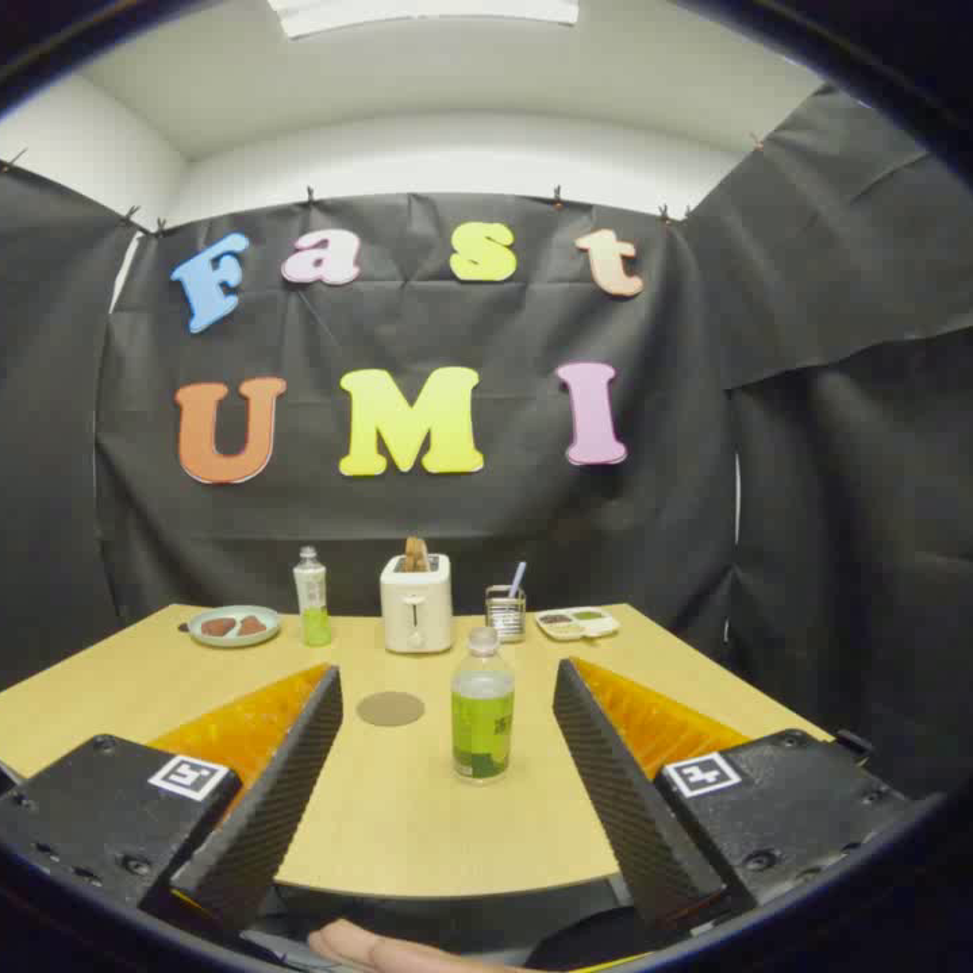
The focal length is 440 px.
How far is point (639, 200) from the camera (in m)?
1.033
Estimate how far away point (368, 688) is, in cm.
59.0
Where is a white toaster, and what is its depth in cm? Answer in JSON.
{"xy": [412, 589], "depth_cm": 72.7}
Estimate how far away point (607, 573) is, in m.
1.020
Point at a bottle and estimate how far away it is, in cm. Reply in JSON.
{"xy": [484, 670], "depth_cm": 36.2}
